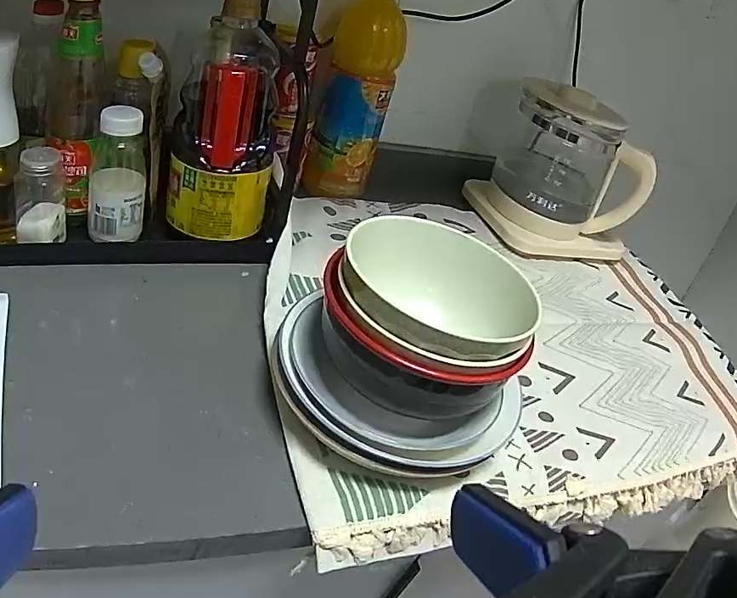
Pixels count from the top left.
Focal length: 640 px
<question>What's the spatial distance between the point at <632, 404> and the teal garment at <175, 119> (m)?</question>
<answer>I can't tell, because I don't see any teal garment.</answer>
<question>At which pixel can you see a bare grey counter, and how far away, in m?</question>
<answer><143, 401>, 0.45 m</answer>
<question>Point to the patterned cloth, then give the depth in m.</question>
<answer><644, 368>, 0.67 m</answer>
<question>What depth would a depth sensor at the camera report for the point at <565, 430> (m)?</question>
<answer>The camera is 0.55 m from the point at <565, 430>.</answer>
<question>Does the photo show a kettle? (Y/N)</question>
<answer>Y</answer>
